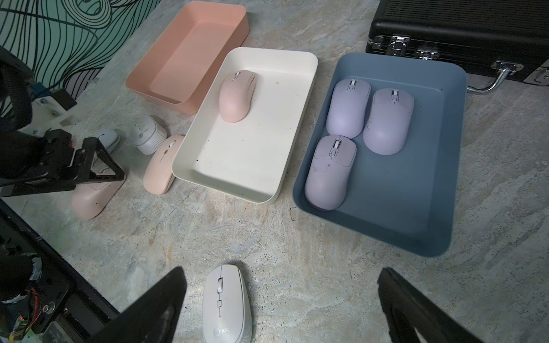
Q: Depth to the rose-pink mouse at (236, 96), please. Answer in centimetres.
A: 35.7
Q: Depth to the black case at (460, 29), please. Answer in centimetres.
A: 28.5
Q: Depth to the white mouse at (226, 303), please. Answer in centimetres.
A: 24.2
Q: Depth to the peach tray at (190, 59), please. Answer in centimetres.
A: 47.3
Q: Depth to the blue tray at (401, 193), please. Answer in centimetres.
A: 27.7
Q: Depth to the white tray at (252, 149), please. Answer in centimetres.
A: 34.9
